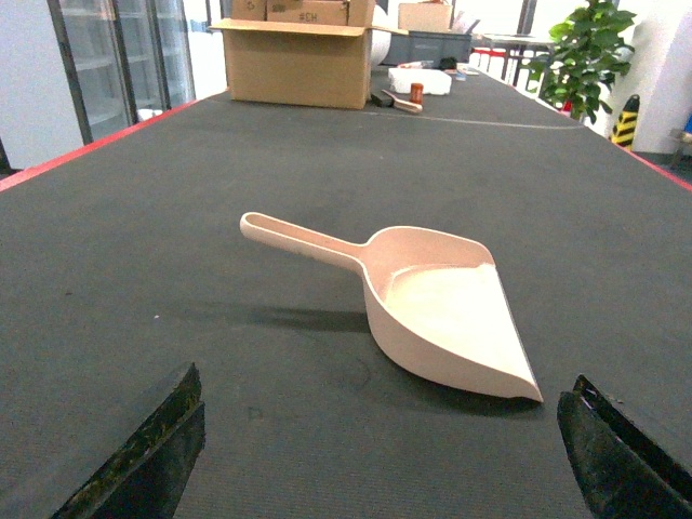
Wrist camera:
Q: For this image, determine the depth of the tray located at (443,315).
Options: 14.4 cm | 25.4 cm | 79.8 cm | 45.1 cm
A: 45.1 cm
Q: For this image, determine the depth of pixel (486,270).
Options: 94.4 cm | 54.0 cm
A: 54.0 cm
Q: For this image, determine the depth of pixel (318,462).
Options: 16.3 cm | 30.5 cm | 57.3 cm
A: 30.5 cm
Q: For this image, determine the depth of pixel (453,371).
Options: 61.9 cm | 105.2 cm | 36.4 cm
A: 36.4 cm
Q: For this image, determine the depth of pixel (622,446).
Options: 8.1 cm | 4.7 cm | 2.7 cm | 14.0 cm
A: 8.1 cm
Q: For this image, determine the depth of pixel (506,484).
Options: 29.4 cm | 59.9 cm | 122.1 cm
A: 29.4 cm
